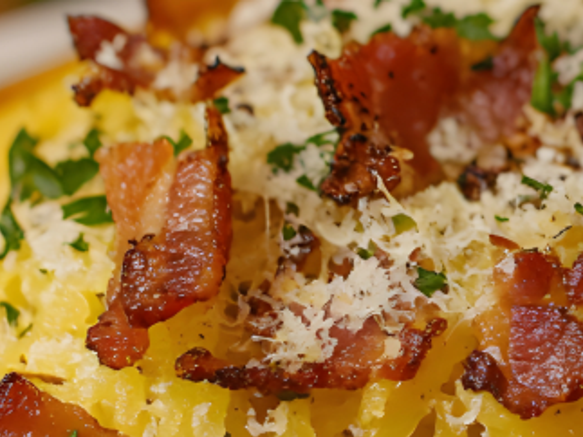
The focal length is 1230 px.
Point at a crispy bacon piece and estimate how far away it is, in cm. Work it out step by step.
Location: (329, 372)
Opposite edges: (181, 376), (441, 333)
Size in the image = √((441 - 181)² + (376 - 333)²) = 264 px
Actual size ≈ 3.0 cm
Distance from the camera = focal length · actual size / size in the image = 1230 · 3.0 / 264 = 14.0 cm
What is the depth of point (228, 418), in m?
0.147
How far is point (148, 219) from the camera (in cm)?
15.4
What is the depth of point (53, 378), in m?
0.148
